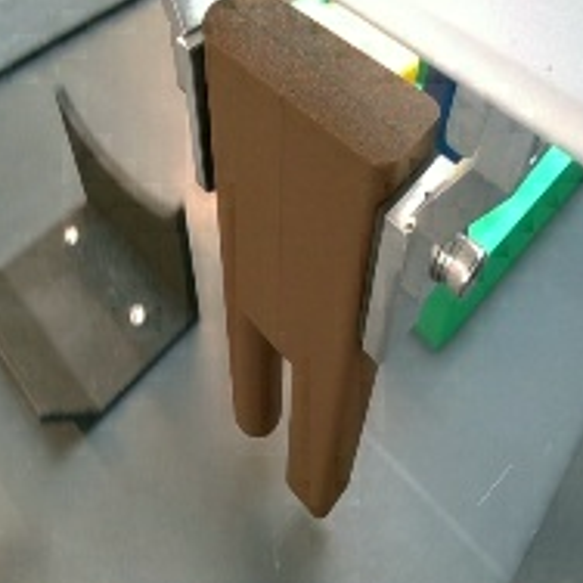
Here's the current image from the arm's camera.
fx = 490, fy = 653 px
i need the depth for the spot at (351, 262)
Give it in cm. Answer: approximately 12.1 cm
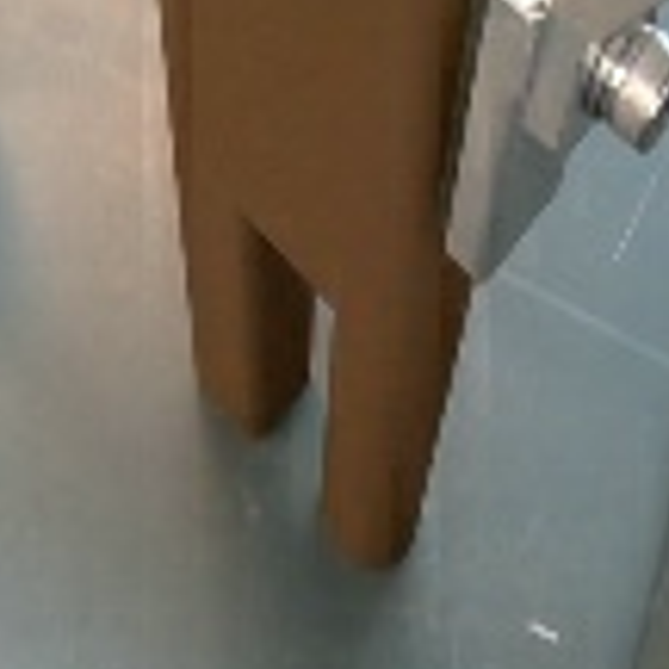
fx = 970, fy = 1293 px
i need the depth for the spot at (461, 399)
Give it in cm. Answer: approximately 25.1 cm
